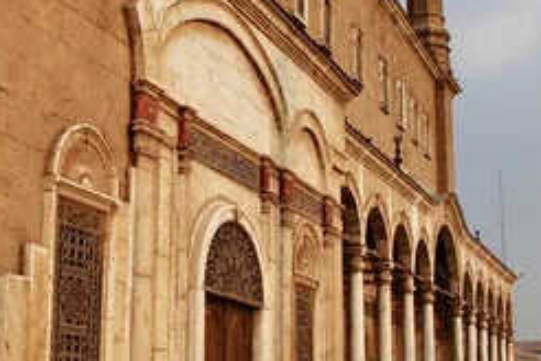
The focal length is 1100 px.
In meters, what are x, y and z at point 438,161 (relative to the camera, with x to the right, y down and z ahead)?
(5.63, -0.64, 38.02)

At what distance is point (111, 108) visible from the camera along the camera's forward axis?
41.2 ft

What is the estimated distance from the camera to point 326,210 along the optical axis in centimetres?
1996

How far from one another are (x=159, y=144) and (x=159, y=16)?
5.28 ft

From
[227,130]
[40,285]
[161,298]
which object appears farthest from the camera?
[227,130]

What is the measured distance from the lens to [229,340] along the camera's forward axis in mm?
15586

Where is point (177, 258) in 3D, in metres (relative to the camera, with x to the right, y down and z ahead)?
(-1.18, 0.99, 13.88)

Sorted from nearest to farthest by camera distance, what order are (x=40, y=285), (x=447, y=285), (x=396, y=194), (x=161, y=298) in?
(x=40, y=285) → (x=161, y=298) → (x=396, y=194) → (x=447, y=285)

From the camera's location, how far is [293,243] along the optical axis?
18043mm

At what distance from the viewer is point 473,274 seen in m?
41.3

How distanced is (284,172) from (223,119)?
241 cm

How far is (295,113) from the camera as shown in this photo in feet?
60.4

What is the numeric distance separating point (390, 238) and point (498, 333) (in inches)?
730

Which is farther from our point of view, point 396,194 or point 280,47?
point 396,194

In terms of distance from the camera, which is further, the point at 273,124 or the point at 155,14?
the point at 273,124

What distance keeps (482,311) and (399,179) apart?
13943 mm

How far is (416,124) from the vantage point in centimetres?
3499

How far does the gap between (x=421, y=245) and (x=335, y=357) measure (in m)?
14.1

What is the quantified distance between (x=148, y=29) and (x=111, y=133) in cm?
150

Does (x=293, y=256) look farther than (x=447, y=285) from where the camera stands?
No

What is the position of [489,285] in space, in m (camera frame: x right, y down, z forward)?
(8.58, 4.12, 44.91)

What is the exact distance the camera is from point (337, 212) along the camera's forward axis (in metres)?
20.3

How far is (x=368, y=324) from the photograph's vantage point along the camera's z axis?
3192 centimetres
